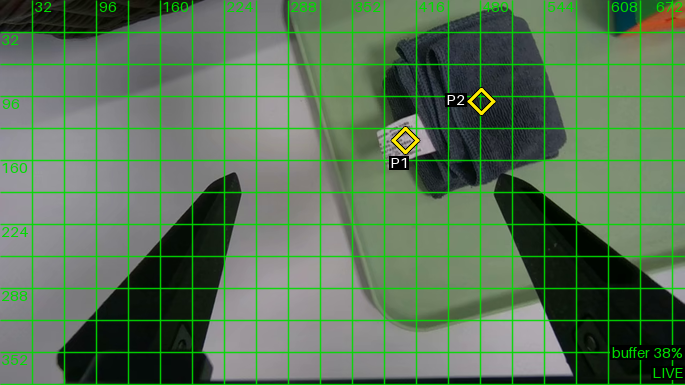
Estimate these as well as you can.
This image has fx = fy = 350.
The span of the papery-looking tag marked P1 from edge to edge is 3.0 centimeters.
